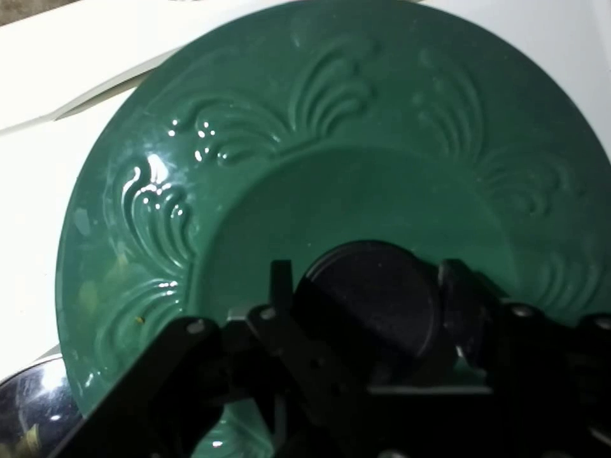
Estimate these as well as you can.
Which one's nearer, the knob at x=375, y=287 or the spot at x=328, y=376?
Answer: spot at x=328, y=376
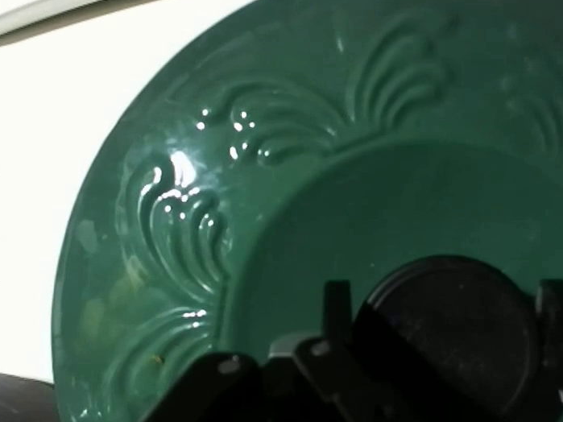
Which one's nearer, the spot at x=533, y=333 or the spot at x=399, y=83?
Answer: spot at x=533, y=333
